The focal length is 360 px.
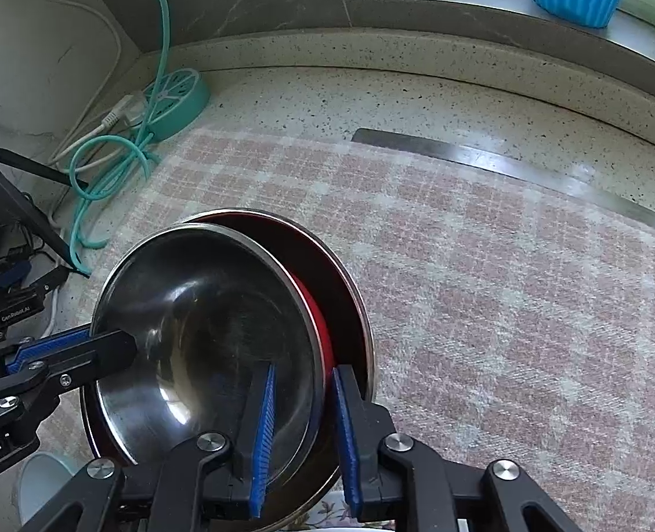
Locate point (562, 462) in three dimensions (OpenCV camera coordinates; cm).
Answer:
(12.5, 9.8, 13.5)

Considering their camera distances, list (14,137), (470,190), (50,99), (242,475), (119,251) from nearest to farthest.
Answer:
(242,475) → (470,190) → (119,251) → (14,137) → (50,99)

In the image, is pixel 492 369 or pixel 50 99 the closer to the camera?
pixel 492 369

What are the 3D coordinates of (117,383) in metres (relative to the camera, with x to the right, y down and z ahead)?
(-0.096, 0.053, 0.137)

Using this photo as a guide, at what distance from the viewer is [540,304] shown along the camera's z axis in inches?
6.90

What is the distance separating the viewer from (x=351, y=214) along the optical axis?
229 millimetres

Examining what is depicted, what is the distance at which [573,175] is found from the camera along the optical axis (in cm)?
23.8

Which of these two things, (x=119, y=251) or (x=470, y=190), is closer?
(x=470, y=190)

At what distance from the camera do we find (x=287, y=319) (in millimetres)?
142

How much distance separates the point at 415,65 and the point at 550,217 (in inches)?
8.33

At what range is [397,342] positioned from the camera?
18.7cm

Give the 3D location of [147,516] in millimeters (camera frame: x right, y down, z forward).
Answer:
(-38, 54, 56)

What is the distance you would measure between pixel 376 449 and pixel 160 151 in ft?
1.305

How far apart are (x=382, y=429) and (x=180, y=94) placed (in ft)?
1.367

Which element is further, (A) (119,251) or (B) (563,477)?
(A) (119,251)

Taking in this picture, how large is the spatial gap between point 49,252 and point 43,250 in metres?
0.019

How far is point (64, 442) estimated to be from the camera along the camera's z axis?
8.05 inches

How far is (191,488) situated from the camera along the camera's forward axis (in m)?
0.057

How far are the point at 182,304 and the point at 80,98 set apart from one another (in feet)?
1.451

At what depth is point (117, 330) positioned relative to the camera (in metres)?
0.133

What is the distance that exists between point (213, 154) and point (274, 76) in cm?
15.9

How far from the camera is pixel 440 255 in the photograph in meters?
0.203

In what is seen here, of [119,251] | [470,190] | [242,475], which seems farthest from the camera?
[119,251]
